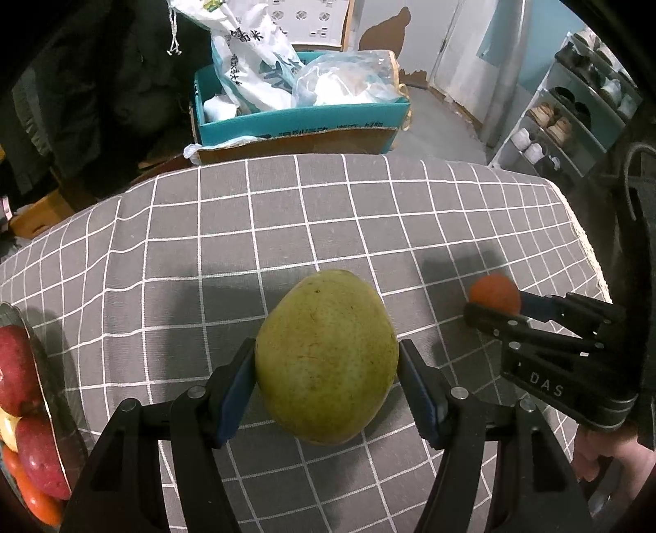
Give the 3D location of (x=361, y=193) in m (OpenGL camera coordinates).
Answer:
(0.029, 0.070, -0.203)

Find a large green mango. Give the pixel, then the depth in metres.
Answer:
[326, 357], 0.081 metres

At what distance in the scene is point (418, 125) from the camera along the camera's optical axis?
1.004 m

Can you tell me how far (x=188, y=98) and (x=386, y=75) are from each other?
35.4cm

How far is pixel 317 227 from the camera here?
0.189 meters

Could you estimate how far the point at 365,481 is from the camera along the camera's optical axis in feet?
0.395

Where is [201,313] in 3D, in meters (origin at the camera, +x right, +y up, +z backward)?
(-0.078, -0.023, -0.143)

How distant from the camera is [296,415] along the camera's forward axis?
0.259 feet

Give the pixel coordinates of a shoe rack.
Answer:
(574, 119)

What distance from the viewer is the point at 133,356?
0.114 metres

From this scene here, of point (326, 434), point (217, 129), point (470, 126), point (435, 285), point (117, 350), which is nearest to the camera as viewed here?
point (326, 434)

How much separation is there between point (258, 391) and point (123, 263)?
130 mm

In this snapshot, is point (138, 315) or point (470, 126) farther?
point (470, 126)

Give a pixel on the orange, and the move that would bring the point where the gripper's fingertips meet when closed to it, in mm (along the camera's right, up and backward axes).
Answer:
[494, 293], offset (122, 23, -22)

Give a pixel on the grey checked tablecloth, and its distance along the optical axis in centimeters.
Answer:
(287,230), 18.3 centimeters

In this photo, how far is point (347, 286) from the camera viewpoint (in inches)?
4.02

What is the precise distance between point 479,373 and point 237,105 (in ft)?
1.585

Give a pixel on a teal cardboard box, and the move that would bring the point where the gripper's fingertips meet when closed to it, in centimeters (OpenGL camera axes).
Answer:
(299,123), offset (-3.8, 25.5, -18.3)

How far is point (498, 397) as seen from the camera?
158mm

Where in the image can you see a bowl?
(45,377)

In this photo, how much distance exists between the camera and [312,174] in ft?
0.640

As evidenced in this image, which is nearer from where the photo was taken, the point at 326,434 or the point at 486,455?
the point at 326,434

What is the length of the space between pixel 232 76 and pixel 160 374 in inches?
16.12
